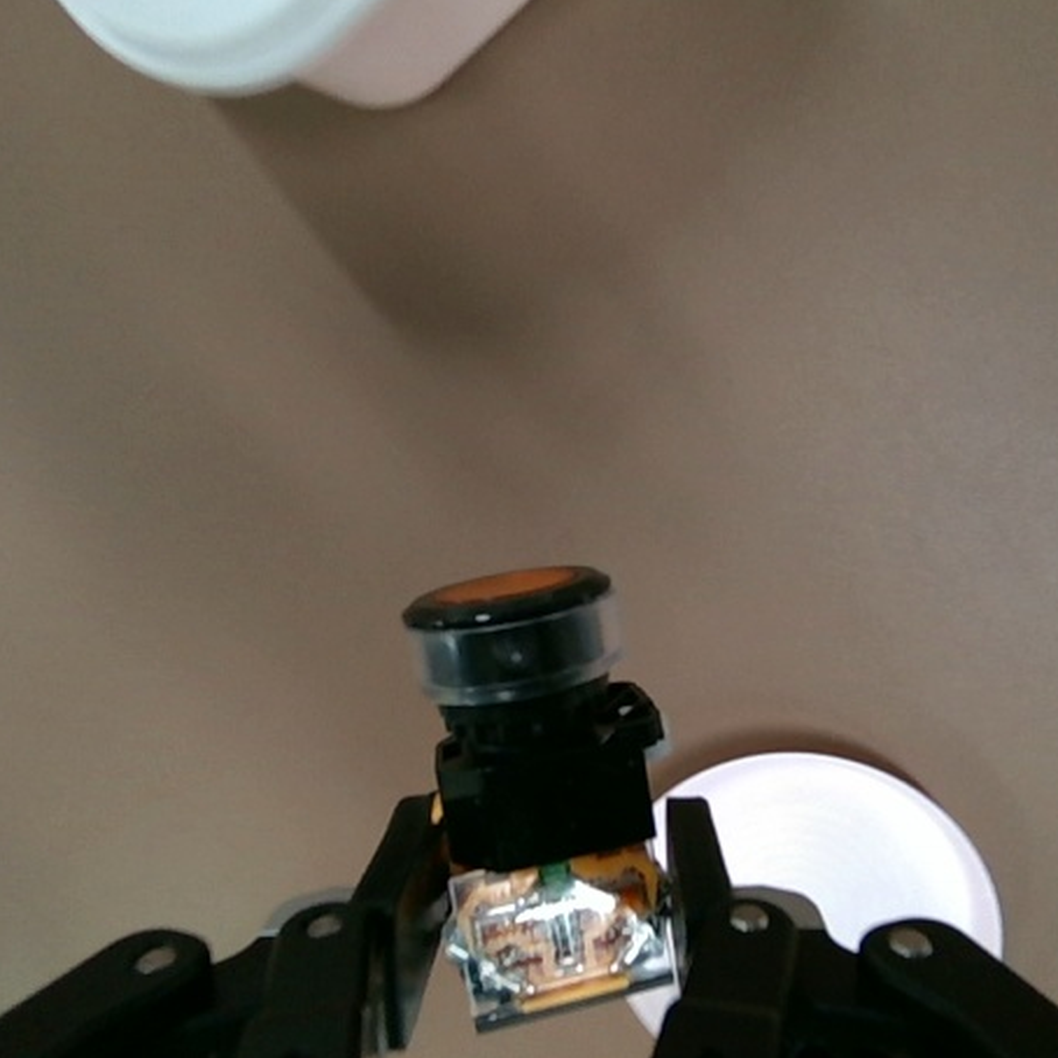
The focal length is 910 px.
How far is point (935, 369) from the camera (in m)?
0.390
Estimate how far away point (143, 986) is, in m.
0.102
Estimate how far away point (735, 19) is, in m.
0.378
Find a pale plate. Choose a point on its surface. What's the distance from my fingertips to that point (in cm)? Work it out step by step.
Where the fingertips would meet: at (554, 842), depth ≈ 16.4 cm
Pale plate: at (851, 861), depth ≈ 42.5 cm
Ahead = object depth - fingertip depth = 42.5 - 16.4 = 26.1 cm
Right of the fingertips ≈ 12.3 cm
Down from the fingertips ≈ 10.5 cm
Distance = sqrt(ahead^2 + right^2 + down^2) = sqrt(26.1^2 + 12.3^2 + 10.5^2) = 30.7 cm
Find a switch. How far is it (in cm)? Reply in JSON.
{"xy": [527, 709], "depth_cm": 13.3}
